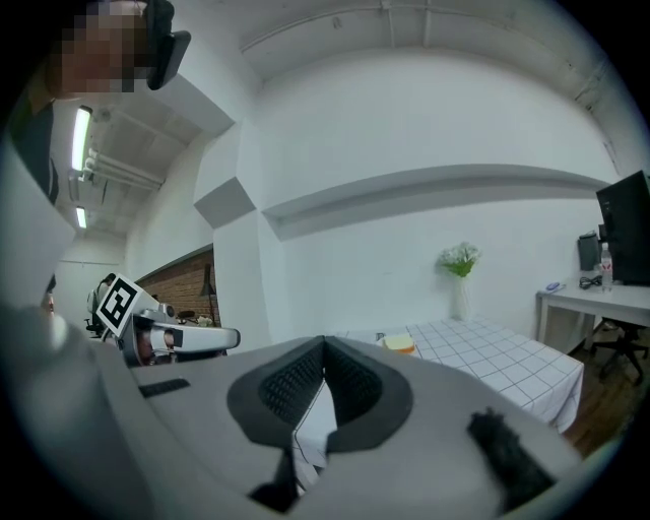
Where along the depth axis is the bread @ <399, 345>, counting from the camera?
483 mm
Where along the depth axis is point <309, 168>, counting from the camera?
715 mm
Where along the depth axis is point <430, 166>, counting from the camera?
546 mm
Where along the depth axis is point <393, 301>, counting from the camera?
713 mm
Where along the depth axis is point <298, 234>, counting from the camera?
882 mm
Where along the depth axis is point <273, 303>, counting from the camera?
759 mm
